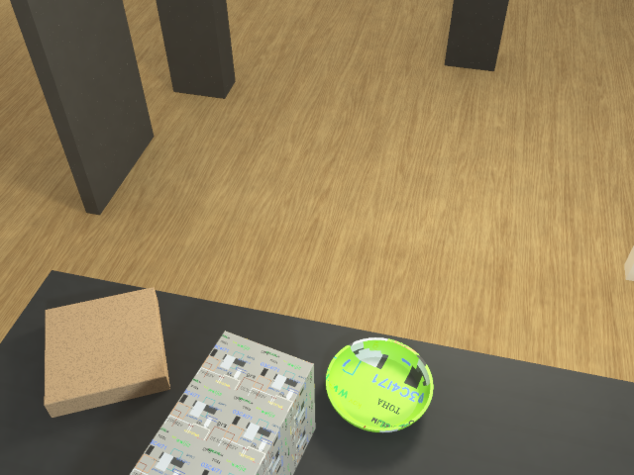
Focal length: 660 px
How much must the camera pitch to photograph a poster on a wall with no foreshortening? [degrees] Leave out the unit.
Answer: 46
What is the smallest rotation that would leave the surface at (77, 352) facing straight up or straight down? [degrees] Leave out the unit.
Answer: 0
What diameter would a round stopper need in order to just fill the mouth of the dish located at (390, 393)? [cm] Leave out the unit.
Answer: 11.4
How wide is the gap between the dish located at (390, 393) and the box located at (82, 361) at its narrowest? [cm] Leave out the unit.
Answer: 18.0
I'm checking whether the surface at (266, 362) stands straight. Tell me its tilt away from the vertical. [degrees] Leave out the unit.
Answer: 90
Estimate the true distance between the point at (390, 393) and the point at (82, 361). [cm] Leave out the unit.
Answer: 35.5
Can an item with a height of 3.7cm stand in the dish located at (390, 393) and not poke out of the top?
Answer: No
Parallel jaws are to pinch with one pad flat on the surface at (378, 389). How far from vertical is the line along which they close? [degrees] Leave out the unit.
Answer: 0
